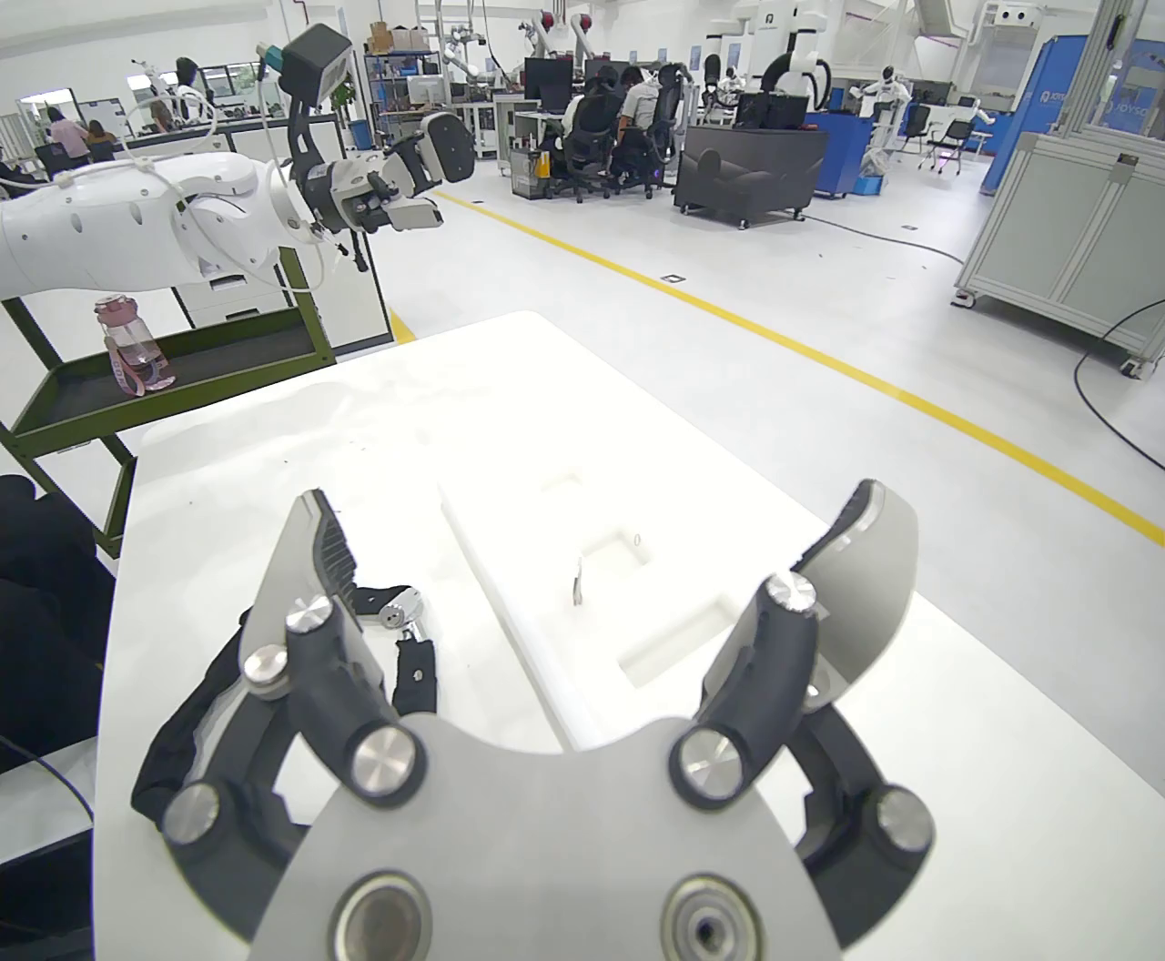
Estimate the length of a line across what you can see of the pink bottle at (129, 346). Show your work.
Real size ~ 8.4 cm
Edges: (110, 356), (151, 335)
Size in the image = sqrt((151 - 110)**2 + (356 - 335)**2) = 46 px
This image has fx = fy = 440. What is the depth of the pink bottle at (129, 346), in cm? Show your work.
Distance from the camera = focal length * real size / size in the image = 440 * 8.4 / 46 = 80.3 cm
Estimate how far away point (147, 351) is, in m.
0.826
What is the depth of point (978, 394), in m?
1.696
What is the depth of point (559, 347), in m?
0.663
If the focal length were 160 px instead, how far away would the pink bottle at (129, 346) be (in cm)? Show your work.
Distance from the camera = focal length * real size / size in the image = 160 * 8.4 / 46 = 29.2 cm
